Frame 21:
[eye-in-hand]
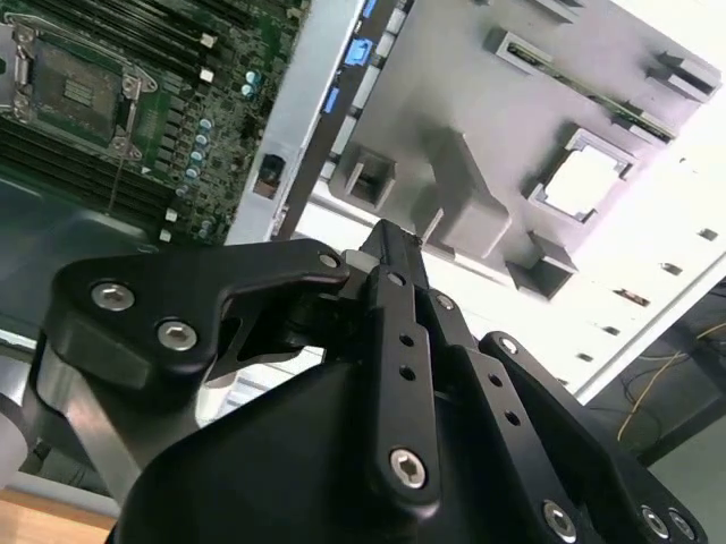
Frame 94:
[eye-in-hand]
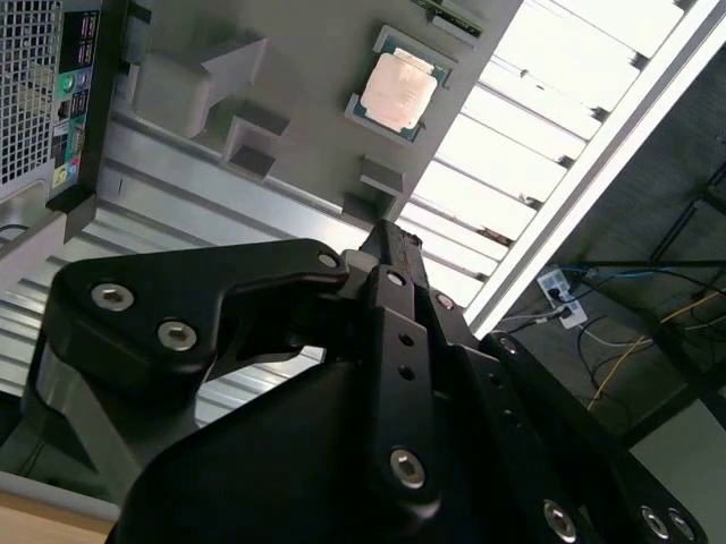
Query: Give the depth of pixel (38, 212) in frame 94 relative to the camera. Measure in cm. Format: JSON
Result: {"value_cm": 31.1}
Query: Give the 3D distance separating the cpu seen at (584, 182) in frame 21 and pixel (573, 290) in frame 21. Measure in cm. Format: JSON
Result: {"value_cm": 11.9}
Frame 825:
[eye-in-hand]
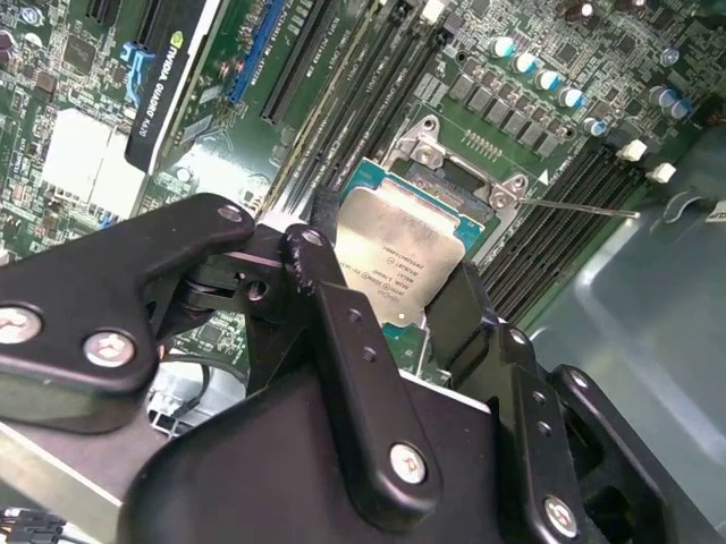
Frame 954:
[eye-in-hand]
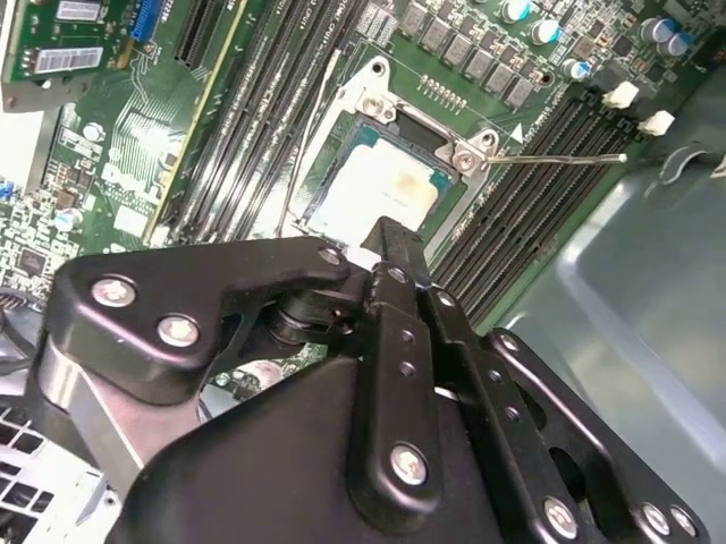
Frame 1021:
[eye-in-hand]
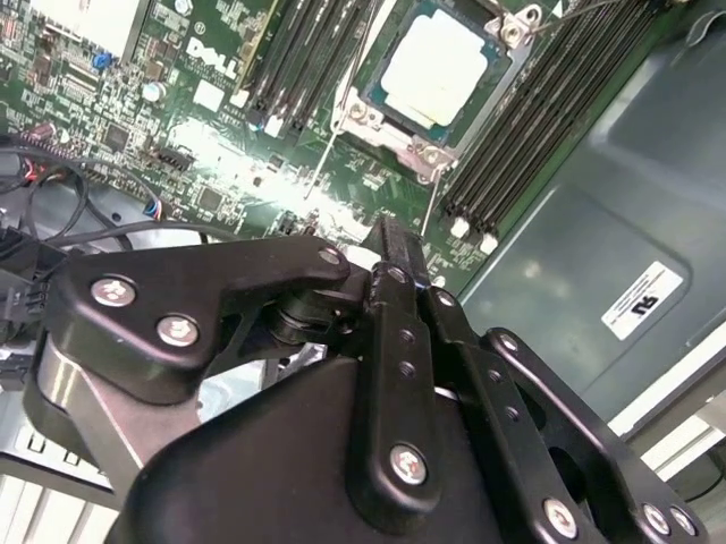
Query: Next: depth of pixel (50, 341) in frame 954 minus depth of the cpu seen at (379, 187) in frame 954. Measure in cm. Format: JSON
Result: {"value_cm": -13.2}
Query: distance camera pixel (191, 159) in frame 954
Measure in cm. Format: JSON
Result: {"value_cm": 18.5}
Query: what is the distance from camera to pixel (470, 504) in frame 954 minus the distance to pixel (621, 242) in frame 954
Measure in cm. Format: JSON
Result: {"value_cm": -12.6}
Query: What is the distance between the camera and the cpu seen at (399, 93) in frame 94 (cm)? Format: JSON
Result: {"value_cm": 30.4}
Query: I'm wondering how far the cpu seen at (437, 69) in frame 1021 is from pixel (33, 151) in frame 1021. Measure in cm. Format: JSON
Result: {"value_cm": 22.3}
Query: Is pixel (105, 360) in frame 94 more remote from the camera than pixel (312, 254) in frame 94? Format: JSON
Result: {"value": false}
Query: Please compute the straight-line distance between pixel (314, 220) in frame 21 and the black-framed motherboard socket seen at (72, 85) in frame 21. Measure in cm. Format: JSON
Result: {"value_cm": 20.1}
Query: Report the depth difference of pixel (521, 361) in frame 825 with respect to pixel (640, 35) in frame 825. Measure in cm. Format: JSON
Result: {"value_cm": -9.3}
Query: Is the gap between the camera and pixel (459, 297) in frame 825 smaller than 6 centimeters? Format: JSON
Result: {"value": false}
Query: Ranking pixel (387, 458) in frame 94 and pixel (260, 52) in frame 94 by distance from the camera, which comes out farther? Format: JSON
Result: {"value": "pixel (260, 52) in frame 94"}
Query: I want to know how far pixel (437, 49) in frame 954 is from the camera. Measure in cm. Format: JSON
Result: {"value_cm": 18.0}
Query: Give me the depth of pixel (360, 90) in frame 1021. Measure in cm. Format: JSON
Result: {"value_cm": 23.5}
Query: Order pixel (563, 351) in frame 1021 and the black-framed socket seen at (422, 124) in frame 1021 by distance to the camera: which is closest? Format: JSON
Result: {"value": "pixel (563, 351) in frame 1021"}
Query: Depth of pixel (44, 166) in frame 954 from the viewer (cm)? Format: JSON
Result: {"value_cm": 20.0}
